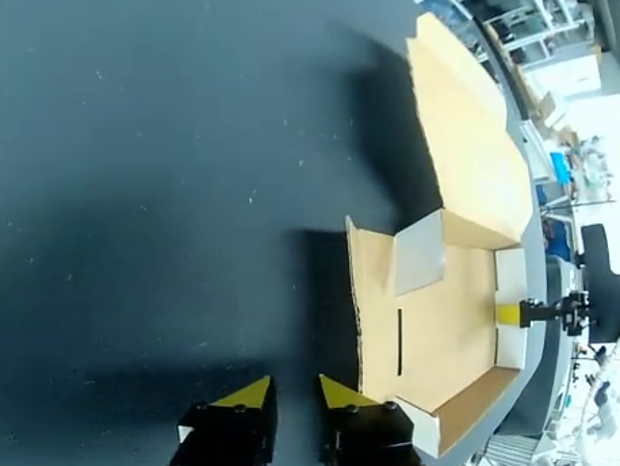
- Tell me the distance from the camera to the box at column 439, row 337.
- 7.6 inches
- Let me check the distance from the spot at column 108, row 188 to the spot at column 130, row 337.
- 2.4 inches
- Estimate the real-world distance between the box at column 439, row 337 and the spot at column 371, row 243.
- 4.0 inches
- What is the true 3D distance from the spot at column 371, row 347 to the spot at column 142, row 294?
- 4.9 inches
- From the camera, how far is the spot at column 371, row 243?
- 6.5 inches
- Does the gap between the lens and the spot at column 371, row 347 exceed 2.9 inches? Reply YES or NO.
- YES
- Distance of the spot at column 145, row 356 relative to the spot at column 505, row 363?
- 13.6 inches
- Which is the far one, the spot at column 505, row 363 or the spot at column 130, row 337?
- the spot at column 505, row 363
